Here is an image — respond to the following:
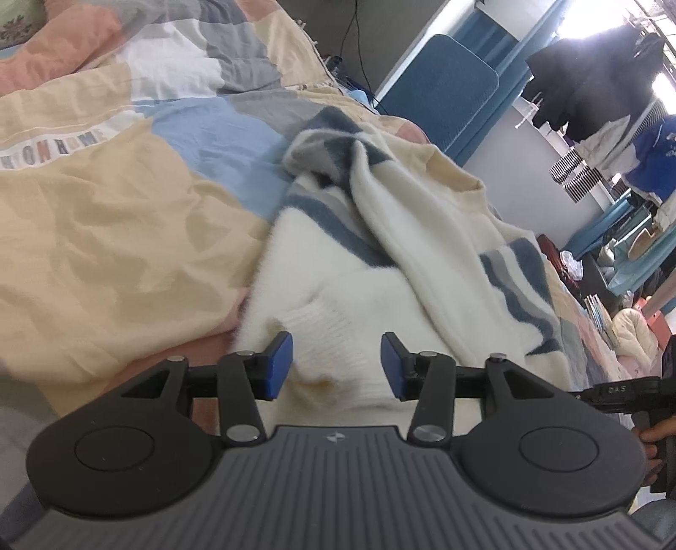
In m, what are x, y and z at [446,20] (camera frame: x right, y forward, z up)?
(0.525, 1.150, 1.205)

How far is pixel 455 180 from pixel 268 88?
0.380 metres

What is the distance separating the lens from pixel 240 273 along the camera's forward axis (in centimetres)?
20.9

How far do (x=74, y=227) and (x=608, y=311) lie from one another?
2.373 meters

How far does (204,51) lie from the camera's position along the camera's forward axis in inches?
14.81

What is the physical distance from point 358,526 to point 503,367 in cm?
7.1

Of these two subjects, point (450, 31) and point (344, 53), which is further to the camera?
point (450, 31)

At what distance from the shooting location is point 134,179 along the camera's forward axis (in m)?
0.216

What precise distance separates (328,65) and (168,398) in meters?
1.343

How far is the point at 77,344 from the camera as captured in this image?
4.33 inches

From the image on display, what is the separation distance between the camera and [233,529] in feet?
0.117

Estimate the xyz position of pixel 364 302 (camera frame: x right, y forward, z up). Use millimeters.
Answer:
(18, 228, -23)

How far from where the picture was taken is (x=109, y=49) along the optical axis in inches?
9.44

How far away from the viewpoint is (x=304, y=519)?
3.9cm

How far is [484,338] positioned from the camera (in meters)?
0.294

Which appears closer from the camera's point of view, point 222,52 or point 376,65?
point 222,52

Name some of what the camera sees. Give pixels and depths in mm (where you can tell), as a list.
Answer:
- patchwork duvet [105, 237]: 169 mm
- fleecy sweater [380, 262]

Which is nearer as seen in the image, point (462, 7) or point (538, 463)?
point (538, 463)
